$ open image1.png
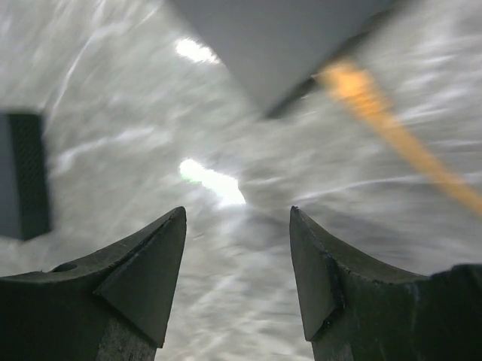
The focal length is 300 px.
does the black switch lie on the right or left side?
left
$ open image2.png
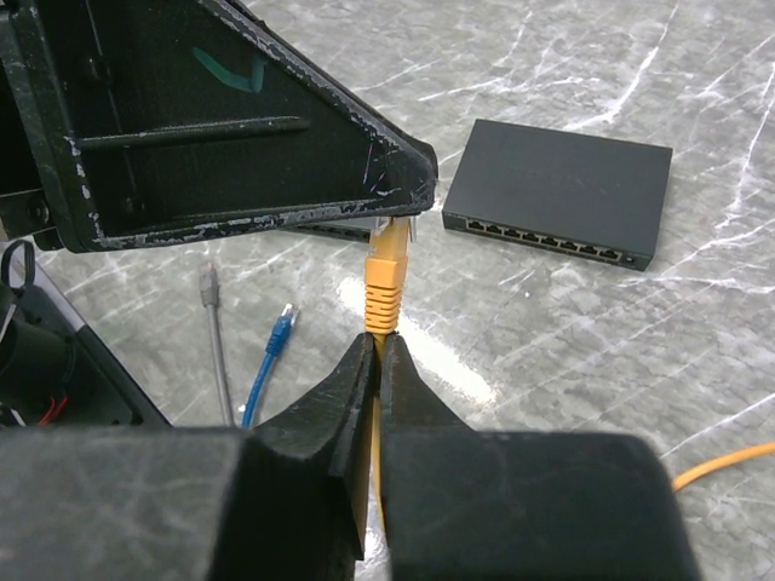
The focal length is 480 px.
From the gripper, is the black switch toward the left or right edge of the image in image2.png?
right
